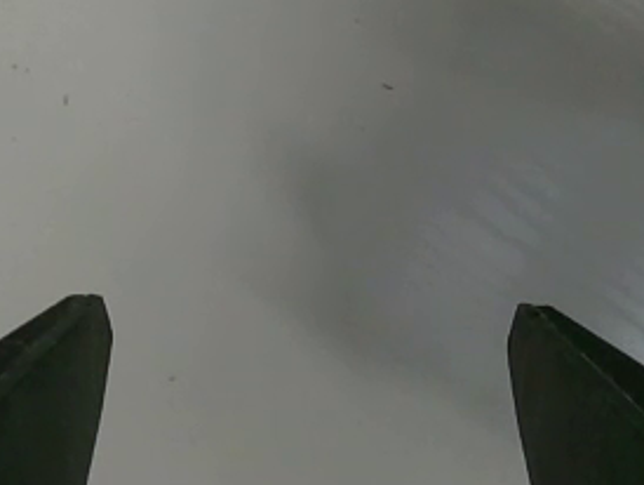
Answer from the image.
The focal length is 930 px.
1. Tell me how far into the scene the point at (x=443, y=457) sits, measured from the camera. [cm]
22.9 cm
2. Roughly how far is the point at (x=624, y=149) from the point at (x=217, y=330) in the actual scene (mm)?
116 mm
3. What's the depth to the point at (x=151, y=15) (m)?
0.220 m
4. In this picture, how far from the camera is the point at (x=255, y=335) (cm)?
24.1 cm
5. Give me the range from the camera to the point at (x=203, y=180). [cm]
23.1 cm
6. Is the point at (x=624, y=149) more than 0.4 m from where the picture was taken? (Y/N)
N
